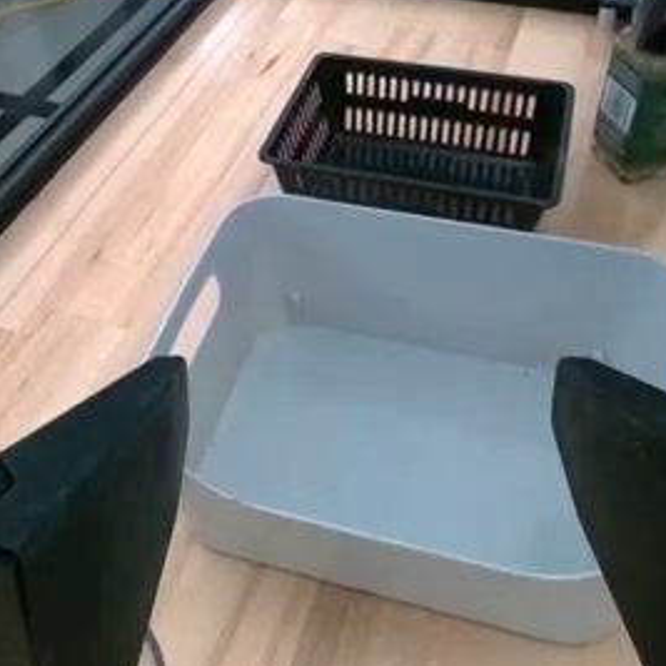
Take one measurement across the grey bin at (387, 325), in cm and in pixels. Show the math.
Actual span ≈ 15.1 cm
Opposite edges: (370, 590), (468, 226)
Span in the image = √((468 - 370)² + (590 - 226)²) = 377 px
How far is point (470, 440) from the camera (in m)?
0.359
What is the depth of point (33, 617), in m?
0.061
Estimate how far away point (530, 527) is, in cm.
32.8
